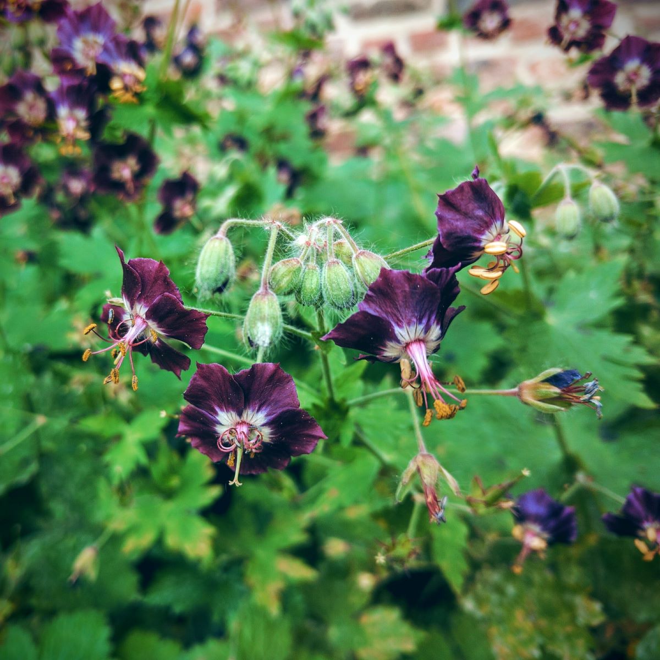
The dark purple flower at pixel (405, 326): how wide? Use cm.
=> Close to 2.2 cm.
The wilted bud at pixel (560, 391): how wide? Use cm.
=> Close to 0.7 cm.
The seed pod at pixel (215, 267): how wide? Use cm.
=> Close to 0.7 cm.
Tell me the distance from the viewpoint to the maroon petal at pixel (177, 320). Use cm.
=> About 10.7 cm from the camera.
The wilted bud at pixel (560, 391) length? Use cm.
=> Maybe 1.4 cm.
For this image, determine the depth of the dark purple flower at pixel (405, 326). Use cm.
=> It's 10.6 cm away.
